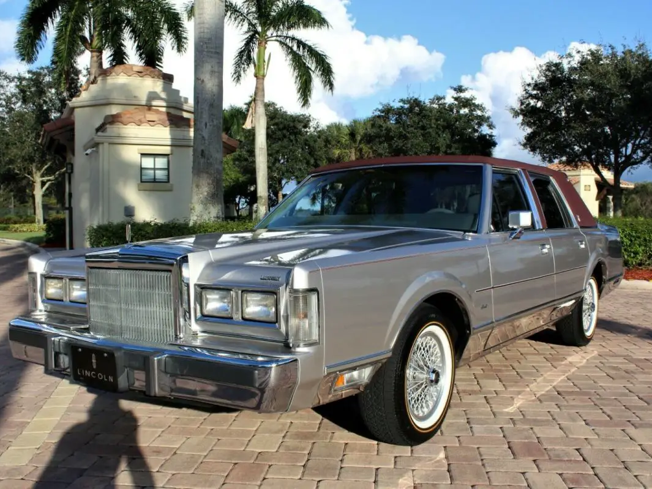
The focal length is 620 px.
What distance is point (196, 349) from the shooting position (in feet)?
9.96

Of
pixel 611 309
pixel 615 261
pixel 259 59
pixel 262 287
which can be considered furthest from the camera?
pixel 259 59

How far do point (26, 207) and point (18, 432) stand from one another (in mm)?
81234

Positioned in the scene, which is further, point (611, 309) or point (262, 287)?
point (611, 309)

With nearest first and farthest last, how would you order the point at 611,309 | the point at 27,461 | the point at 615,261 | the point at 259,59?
1. the point at 27,461
2. the point at 615,261
3. the point at 611,309
4. the point at 259,59

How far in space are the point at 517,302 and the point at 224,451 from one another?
236cm

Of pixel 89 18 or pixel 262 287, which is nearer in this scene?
pixel 262 287

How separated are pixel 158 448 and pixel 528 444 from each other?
2.25 metres

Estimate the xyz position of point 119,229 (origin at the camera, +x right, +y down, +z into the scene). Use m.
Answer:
(-3.87, -0.27, 11.55)

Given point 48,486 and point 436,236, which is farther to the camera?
point 436,236

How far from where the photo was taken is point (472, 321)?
159 inches

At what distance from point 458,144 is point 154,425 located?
3360 cm

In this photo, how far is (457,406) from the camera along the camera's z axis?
4520 millimetres

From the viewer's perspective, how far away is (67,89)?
29.7 m

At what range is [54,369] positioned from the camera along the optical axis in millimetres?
3534

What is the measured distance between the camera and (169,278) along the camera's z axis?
320 cm

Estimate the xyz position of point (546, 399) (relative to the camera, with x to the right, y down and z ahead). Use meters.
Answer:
(1.65, 1.16, 4.66)

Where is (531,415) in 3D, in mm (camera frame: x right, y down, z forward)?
(1417, 1184, 4299)

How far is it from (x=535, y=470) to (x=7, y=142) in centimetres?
4893

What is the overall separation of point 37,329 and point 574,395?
3.85m

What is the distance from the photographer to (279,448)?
375 cm

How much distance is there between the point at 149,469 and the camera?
347 cm

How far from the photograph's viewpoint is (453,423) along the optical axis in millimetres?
4175
